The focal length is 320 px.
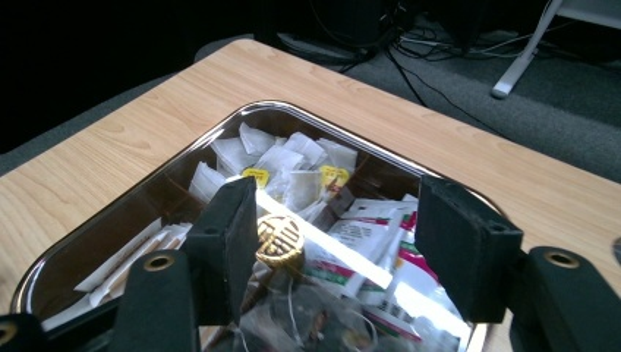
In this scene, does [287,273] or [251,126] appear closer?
[287,273]

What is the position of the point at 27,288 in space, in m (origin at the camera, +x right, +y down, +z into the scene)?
(-0.172, 0.068, 0.192)

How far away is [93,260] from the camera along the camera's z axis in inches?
8.75

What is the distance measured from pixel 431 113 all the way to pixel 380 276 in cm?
25.5

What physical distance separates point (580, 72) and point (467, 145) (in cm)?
179.8

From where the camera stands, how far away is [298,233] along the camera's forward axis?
0.632 feet

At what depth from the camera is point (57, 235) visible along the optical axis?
11.15 inches

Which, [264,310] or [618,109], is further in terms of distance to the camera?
[618,109]

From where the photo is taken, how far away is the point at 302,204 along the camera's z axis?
258 mm

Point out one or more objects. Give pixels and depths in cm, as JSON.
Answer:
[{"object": "metal tray", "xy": [95, 226], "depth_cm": 22.2}]

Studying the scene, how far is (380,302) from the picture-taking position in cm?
20.1

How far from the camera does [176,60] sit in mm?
1167

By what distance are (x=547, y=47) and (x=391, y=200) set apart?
6.527ft

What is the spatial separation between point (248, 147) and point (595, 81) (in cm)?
198.2

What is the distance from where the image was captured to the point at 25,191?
314mm

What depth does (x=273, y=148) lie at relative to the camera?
0.289 m

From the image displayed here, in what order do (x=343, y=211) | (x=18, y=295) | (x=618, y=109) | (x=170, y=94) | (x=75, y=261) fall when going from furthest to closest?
(x=618, y=109), (x=170, y=94), (x=343, y=211), (x=75, y=261), (x=18, y=295)

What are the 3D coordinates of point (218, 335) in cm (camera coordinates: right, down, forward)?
(-5.3, 9.3, 18.6)
